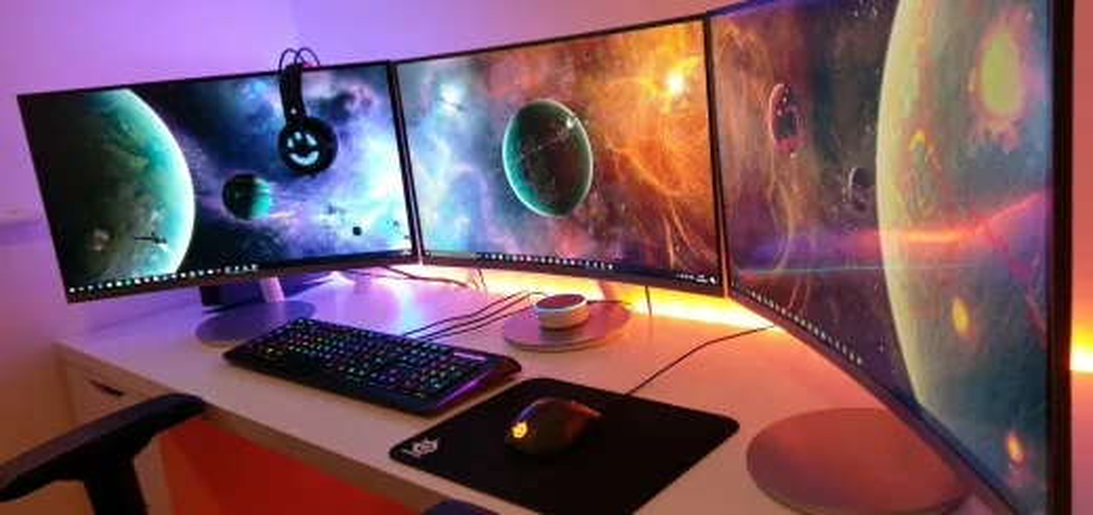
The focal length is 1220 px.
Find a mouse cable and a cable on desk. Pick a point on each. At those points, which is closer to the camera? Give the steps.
Mouse cable: pixel (682, 360), depth ≈ 166.0 cm
Cable on desk: pixel (505, 316), depth ≈ 194.8 cm
Comparison: 166.0 < 194.8
Answer: mouse cable
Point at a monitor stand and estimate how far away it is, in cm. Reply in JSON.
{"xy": [574, 335], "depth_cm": 177.1}
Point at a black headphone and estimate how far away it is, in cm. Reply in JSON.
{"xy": [301, 127], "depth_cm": 193.3}
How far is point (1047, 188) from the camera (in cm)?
99.4
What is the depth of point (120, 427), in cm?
162.6
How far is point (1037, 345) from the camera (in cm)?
102.0
